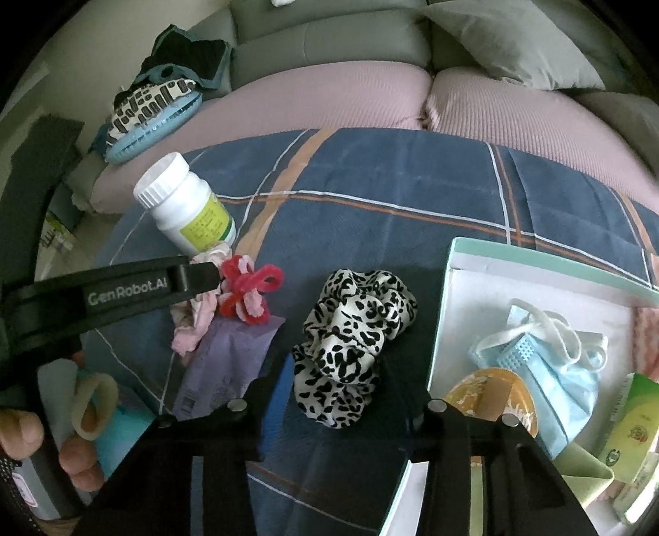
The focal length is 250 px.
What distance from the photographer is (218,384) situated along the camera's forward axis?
145 millimetres

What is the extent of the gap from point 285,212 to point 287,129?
226mm

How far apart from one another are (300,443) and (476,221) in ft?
0.642

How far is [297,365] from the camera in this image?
13.1 cm

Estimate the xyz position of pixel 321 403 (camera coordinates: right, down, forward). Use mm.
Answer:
(-6, 54, 113)

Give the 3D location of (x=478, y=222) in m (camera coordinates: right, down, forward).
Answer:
(0.111, -0.053, 0.167)

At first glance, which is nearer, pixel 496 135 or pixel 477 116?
pixel 496 135

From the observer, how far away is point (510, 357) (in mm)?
101

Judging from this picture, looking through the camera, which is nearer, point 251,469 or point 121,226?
point 251,469

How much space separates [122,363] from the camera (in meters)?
0.181

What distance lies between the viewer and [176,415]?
136 millimetres

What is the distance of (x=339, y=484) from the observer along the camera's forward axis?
0.111 metres

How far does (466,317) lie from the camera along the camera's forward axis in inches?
5.41

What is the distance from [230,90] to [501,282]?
117.3 cm

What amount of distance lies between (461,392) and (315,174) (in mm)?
219

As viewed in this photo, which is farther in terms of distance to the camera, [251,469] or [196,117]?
[196,117]

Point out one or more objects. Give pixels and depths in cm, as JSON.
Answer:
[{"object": "leopard scrunchie", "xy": [354, 342], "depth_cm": 11.6}, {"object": "box", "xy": [536, 264], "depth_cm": 12.1}]

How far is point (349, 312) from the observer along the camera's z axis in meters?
0.127
